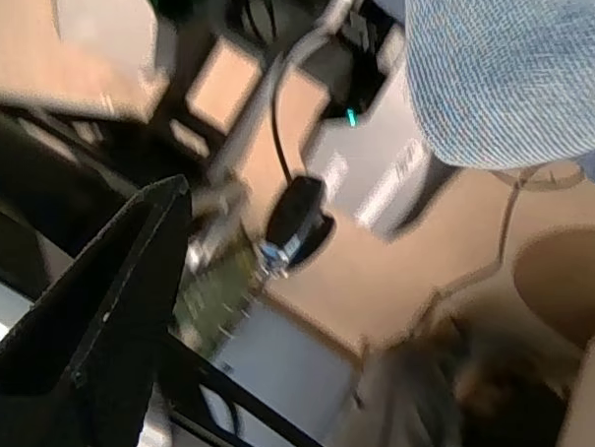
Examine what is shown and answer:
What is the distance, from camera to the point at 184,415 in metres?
0.305

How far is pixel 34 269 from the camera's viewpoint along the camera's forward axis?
0.345 m

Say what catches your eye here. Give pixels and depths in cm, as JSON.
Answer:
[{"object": "leg hem", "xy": [539, 24], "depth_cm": 11.8}]

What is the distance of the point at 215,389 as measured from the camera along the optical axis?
13.13 inches

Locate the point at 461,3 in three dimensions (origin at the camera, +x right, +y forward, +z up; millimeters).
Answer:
(34, 127, 46)

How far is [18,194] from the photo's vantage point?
39.9 cm

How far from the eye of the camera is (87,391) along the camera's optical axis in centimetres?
7.8

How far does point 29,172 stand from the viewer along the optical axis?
42.0cm

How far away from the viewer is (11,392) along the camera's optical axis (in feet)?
0.250

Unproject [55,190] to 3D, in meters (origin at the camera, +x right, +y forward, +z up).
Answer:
(-0.148, 0.420, 0.021)

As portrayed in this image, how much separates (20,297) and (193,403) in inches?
3.82

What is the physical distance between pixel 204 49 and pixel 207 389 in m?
0.549

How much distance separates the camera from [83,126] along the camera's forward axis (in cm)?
59.5
